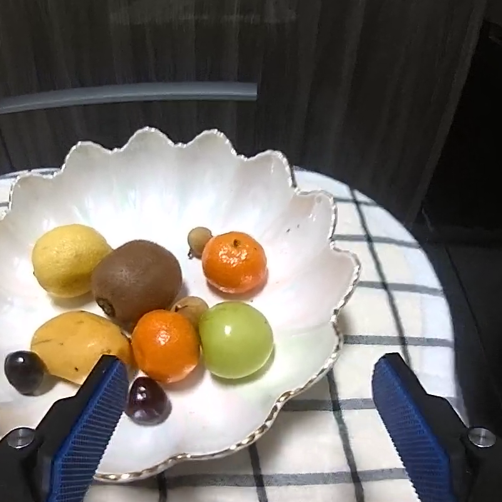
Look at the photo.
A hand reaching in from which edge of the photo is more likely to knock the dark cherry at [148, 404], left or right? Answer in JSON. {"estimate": "left"}
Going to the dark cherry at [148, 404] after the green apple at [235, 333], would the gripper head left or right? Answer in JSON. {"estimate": "left"}
